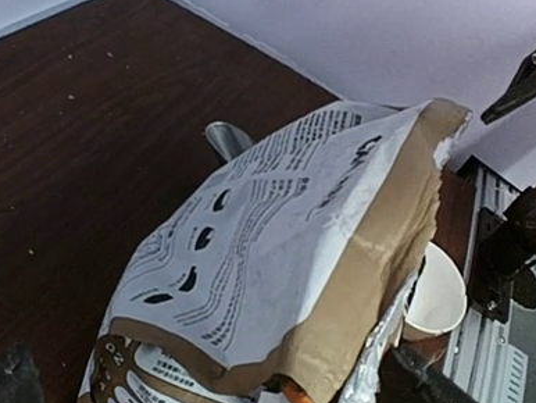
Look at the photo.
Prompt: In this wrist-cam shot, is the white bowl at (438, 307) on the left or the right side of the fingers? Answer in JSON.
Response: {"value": "right"}

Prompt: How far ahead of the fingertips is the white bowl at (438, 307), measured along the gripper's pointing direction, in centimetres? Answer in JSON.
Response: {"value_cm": 26.1}

